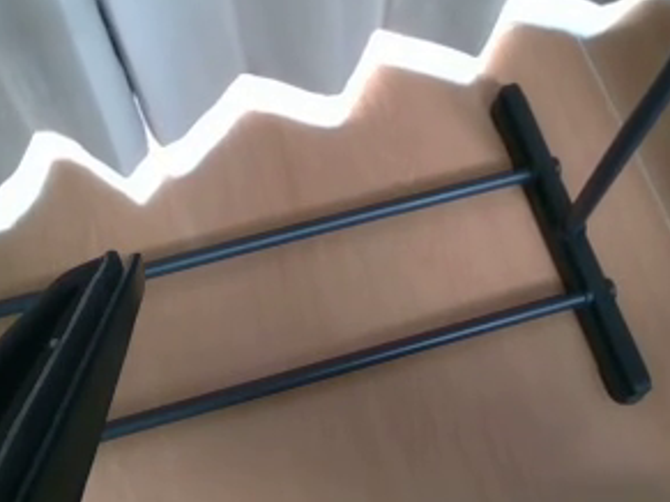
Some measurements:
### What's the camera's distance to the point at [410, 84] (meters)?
about 0.976 meters

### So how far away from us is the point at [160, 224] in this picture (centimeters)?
about 88.5 centimeters

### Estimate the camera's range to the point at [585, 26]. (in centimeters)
about 101.0 centimeters

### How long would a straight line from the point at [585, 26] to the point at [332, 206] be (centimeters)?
about 42.9 centimeters

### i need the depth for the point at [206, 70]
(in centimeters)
about 86.7 centimeters

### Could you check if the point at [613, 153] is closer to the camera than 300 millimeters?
no

